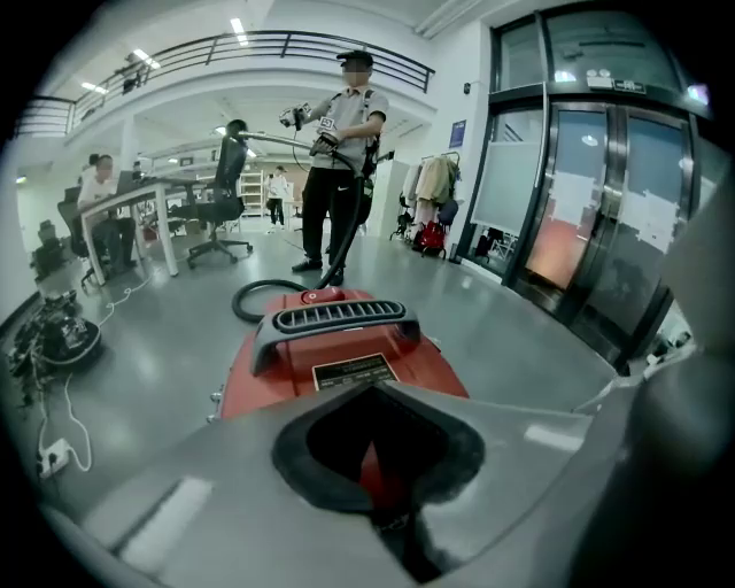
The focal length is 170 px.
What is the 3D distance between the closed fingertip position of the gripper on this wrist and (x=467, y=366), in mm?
726

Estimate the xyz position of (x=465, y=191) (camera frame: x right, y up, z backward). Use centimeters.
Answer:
(116.8, 126.2, -174.9)

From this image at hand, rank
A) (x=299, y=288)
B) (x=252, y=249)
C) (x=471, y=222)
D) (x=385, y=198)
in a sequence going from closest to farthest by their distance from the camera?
(x=299, y=288) → (x=252, y=249) → (x=471, y=222) → (x=385, y=198)

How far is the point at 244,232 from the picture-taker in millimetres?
2302

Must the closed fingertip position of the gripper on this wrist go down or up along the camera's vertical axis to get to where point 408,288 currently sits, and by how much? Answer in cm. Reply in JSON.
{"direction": "up", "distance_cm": 10.3}

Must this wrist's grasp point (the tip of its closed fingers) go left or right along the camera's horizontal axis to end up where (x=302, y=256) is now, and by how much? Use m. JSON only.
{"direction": "left", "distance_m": 0.657}

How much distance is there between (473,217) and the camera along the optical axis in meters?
2.147

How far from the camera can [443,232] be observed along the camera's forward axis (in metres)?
2.255

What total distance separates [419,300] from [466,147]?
228.2cm

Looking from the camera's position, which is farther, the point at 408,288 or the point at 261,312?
the point at 408,288

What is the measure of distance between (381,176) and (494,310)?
10.938ft

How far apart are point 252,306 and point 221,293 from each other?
28.4 cm

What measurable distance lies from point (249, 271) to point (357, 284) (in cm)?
81.7

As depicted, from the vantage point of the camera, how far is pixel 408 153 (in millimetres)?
2871

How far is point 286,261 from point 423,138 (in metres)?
3.177

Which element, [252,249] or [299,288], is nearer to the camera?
[299,288]

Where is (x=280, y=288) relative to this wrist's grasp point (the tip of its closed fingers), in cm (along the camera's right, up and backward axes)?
(-54.4, 9.4, -87.7)

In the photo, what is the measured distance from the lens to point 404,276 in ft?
4.893

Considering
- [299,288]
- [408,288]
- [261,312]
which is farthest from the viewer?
[408,288]

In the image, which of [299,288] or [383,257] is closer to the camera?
[299,288]

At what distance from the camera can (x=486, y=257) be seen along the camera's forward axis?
2624 mm

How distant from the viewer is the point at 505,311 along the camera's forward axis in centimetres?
117.6

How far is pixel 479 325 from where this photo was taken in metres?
0.951

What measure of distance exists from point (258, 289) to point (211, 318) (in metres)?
0.330

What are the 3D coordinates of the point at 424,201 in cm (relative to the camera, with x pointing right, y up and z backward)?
(74.0, 125.9, -209.4)

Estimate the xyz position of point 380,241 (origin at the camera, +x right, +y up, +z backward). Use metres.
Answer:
(0.194, 0.888, -2.779)

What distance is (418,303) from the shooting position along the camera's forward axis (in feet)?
3.564
